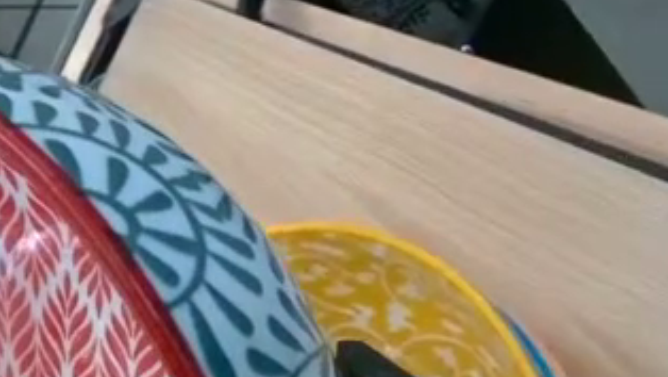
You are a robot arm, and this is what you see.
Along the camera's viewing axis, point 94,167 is 2.8 inches out.
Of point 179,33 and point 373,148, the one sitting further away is point 179,33.
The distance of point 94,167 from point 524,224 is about 7.5 inches.
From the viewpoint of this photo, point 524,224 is 9.5 inches away.
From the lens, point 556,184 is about 9.4 inches away.
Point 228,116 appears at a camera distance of 13.7 inches.
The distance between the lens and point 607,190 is 9.0 inches.
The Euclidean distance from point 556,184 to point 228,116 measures 6.7 inches.
